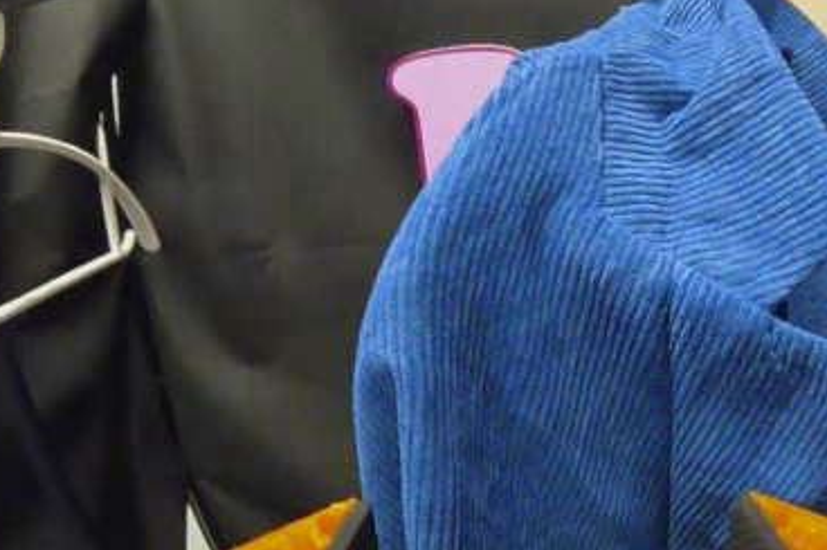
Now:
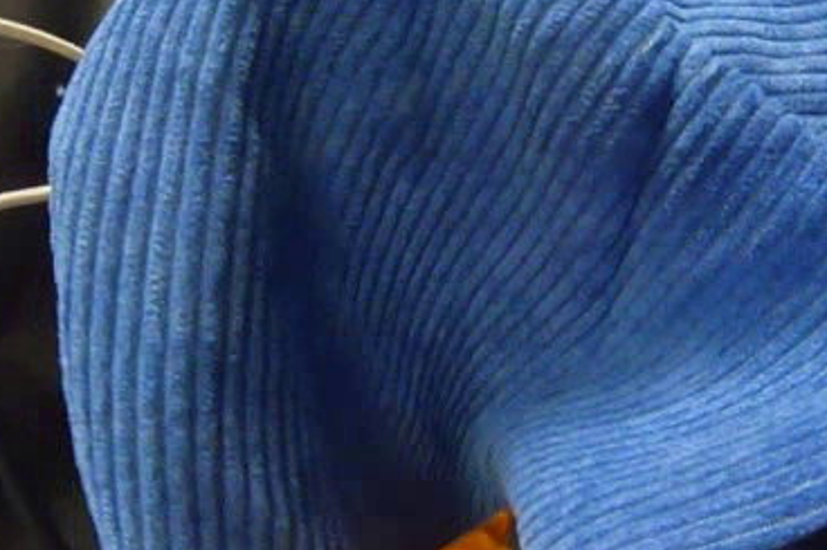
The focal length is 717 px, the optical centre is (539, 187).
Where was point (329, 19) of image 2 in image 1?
[476, 258]
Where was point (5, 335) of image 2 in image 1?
out of view
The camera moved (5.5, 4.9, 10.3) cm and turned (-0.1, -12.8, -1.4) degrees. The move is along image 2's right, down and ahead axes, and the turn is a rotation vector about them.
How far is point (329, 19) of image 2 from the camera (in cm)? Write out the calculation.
Same point in image 1: (476, 258)
Lens distortion: too large to triangulate
Depth ≈ 9.4 cm
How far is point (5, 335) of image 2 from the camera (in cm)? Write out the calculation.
Same point in image 1: out of view, so can't triangulate
Depth ≈ 46.1 cm
